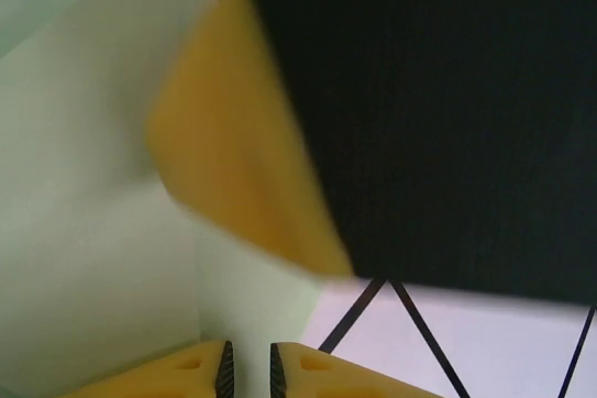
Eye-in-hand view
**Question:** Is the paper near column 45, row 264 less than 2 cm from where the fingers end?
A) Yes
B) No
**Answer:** B

